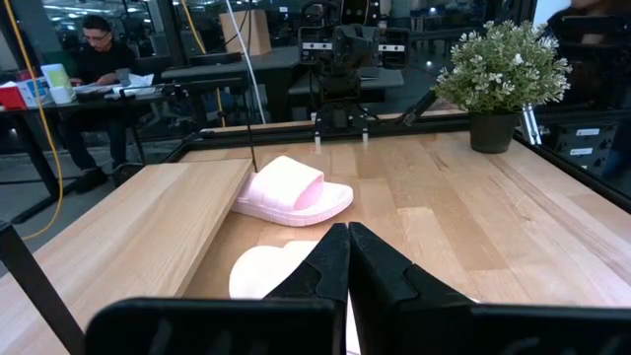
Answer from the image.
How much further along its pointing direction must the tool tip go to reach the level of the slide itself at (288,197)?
Roughly 0.302 m.
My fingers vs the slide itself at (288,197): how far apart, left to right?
Something like 0.052 m left.
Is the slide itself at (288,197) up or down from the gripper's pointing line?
It's down.
